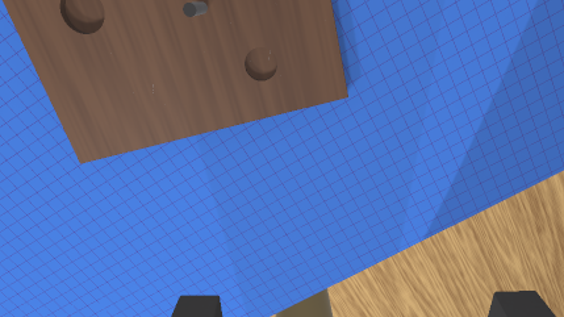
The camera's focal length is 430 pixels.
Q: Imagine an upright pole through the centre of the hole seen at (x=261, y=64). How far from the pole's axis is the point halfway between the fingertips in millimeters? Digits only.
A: 33
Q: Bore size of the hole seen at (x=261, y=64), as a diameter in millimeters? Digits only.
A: 22
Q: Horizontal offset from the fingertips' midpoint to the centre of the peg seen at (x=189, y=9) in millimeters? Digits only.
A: 83
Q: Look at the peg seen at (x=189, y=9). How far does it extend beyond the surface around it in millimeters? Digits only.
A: 45
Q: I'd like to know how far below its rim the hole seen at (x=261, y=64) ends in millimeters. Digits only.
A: 5
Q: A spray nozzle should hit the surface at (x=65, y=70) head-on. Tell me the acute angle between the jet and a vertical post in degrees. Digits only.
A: 0
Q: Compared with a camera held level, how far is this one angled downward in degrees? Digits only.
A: 70
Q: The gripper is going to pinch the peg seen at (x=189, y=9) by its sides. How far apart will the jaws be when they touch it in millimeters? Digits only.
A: 7
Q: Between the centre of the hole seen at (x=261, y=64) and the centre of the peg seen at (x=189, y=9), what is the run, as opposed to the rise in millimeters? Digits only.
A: 50
